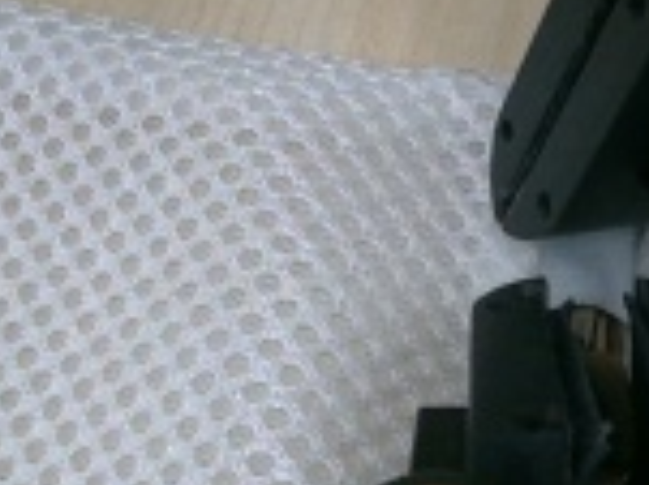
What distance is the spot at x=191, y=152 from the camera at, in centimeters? 12.7
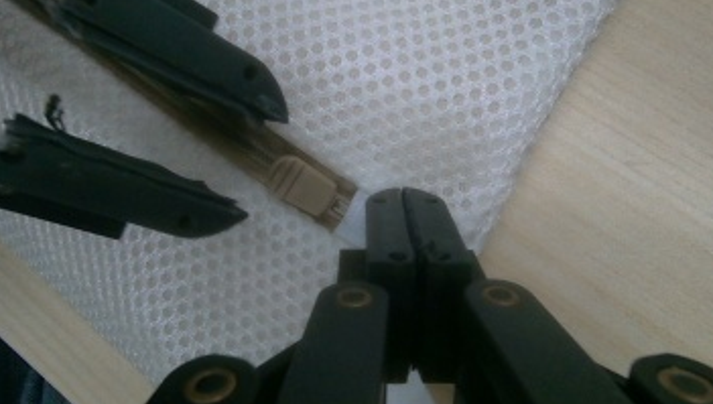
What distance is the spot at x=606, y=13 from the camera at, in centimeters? 10.1
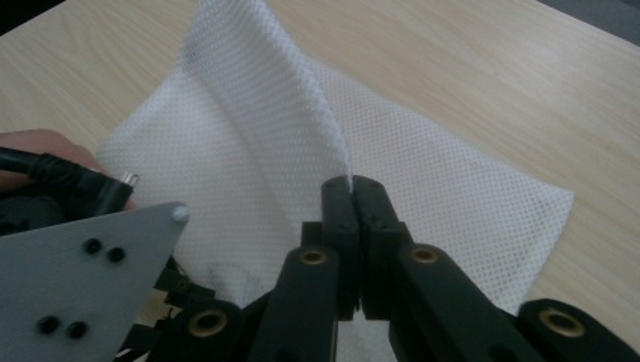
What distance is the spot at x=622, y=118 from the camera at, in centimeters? 26.0
